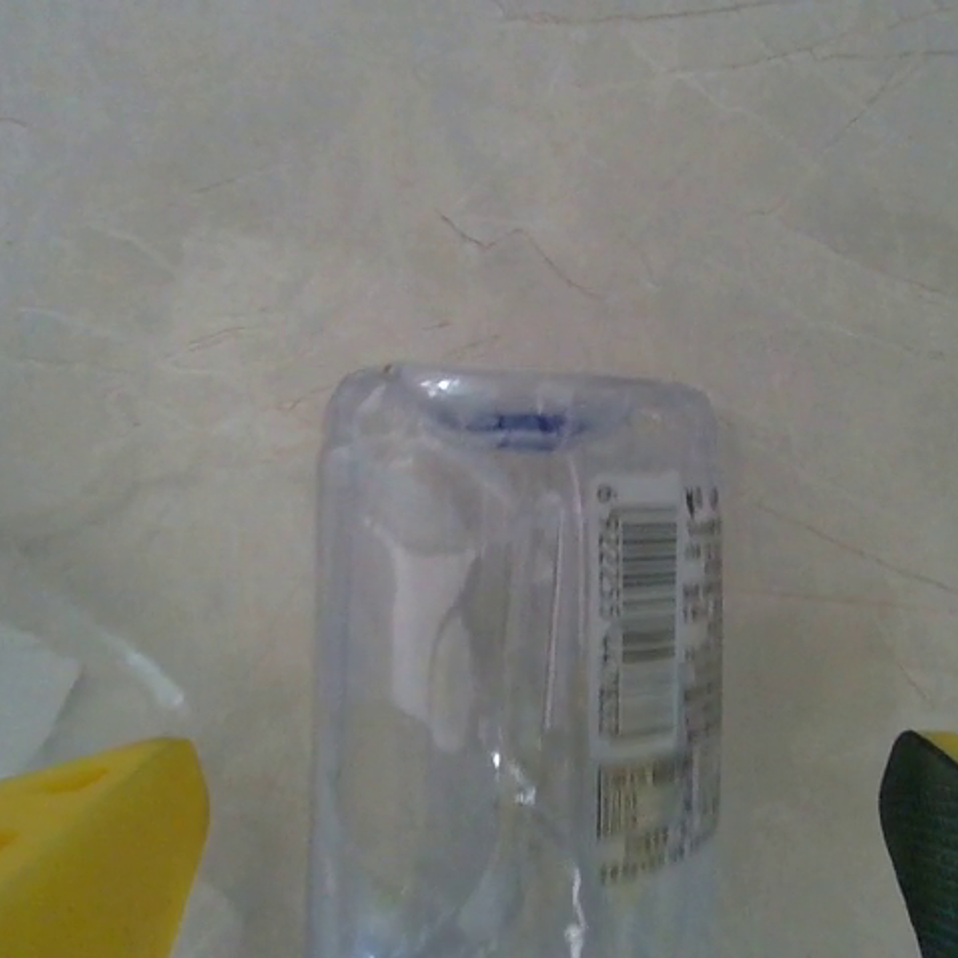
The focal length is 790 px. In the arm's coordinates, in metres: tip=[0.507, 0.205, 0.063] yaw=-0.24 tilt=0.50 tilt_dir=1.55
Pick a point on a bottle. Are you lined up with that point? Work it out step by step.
Bottle: pixel (521, 663)
Going straight down, the gripper lands at: (544, 777)
Error right in the image ≈ -0.003 m
Error up in the image ≈ 0.015 m
Image right, in the arm's axes = (cos(yaw), sin(yaw)) = (cos(-0.24), sin(-0.24)) = (0.971, -0.238)
Image up, in the arm's axes = (-sin(yaw), cos(yaw)) = (0.238, 0.971)
Move = error right * image right + error up * image up = -0.003 * (0.971, -0.238) + 0.015 * (0.238, 0.971) = (0.001, 0.015) m
New position = tip + move = (0.507, 0.205) + (0.001, 0.015) = (0.508, 0.220) m
Length of the move = sqrt(0.001^2 + 0.015^2) = 0.015 m
Lined up (within 0.02 m)? 0.015 < 0.02, so yes
